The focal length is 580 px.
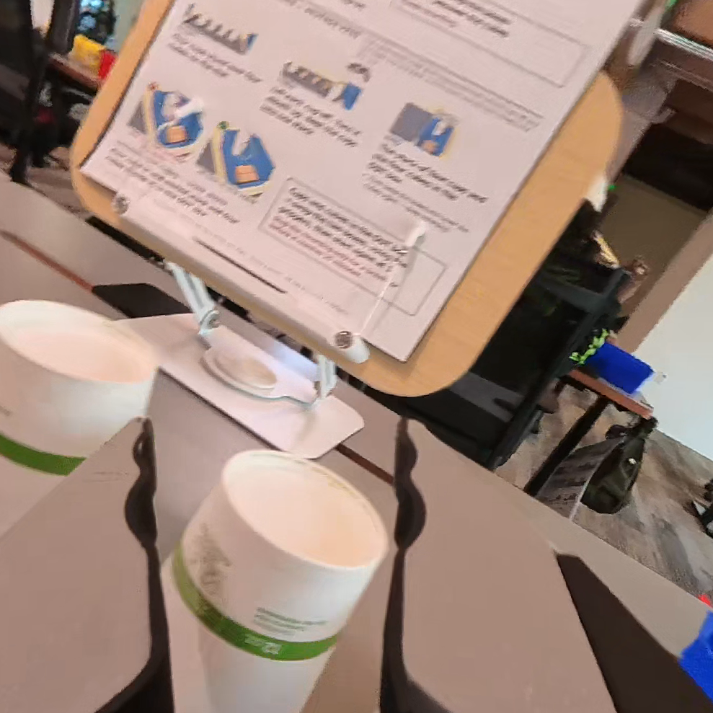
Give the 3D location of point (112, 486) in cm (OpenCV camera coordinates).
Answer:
(-4.5, 2.4, 9.8)

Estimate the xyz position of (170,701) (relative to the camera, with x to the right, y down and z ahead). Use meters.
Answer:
(-0.025, 0.047, 0.069)

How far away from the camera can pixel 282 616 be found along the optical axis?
169mm

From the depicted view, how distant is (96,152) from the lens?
453 mm

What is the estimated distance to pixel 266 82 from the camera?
0.450 m

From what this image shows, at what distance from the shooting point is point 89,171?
1.469ft

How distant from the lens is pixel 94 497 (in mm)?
94

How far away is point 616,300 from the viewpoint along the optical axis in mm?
1610

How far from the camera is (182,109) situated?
45.3cm

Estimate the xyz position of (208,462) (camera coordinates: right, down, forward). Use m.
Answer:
(-0.105, 0.076, 0.391)

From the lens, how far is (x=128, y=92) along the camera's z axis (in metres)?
0.460

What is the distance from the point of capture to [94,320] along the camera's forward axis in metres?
0.246
